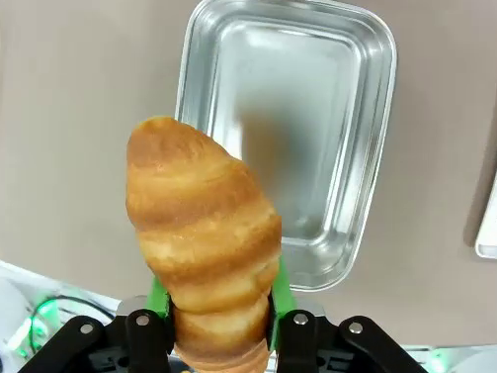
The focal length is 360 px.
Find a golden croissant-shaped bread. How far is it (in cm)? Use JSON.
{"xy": [203, 217], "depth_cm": 10.6}
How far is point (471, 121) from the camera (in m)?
0.241
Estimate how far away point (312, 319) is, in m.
0.102
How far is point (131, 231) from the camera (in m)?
0.305
